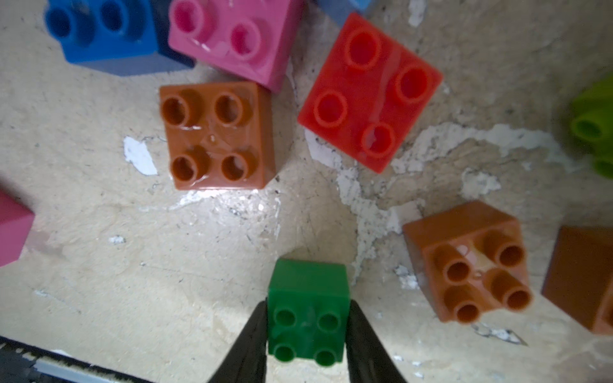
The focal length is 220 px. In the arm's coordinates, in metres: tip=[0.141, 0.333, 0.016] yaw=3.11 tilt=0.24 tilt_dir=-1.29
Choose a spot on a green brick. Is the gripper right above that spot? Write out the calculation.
Green brick: pixel (309, 299)
Going straight down, the gripper lands at: (306, 313)
Offset right in the picture ≈ 0.002 m
Offset up in the picture ≈ 0.015 m
Picture right, in the arm's axes = (cos(yaw), sin(yaw)) = (cos(3.11), sin(3.11)) = (-1.000, 0.032)
Picture up, in the arm's axes = (-sin(yaw), cos(yaw)) = (-0.032, -1.000)
Move = offset right × picture right + offset up × picture up = 0.002 × (-1.000, 0.032) + 0.015 × (-0.032, -1.000) = (-0.002, -0.015) m
Target = tip + move = (0.141, 0.333) + (-0.002, -0.015) = (0.139, 0.318) m
Length of the move = √((-0.002)² + (-0.015)²) = 0.015 m
Lined up (within 0.02 m)? 0.015 < 0.02, so yes
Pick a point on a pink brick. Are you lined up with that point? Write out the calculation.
Pink brick: pixel (239, 35)
Going straight down, the gripper lands at: (306, 313)
Offset right in the picture ≈ -0.018 m
Offset up in the picture ≈ 0.096 m
Picture right, in the arm's axes = (cos(yaw), sin(yaw)) = (cos(3.11), sin(3.11)) = (-1.000, 0.032)
Picture up, in the arm's axes = (-sin(yaw), cos(yaw)) = (-0.032, -1.000)
Move = offset right × picture right + offset up × picture up = -0.018 × (-1.000, 0.032) + 0.096 × (-0.032, -1.000) = (0.015, -0.097) m
Target = tip + move = (0.141, 0.333) + (0.015, -0.097) = (0.156, 0.236) m
Length of the move = √(0.015² + (-0.097)²) = 0.098 m
Lined up (within 0.02 m)? 0.098 ≥ 0.02, so no
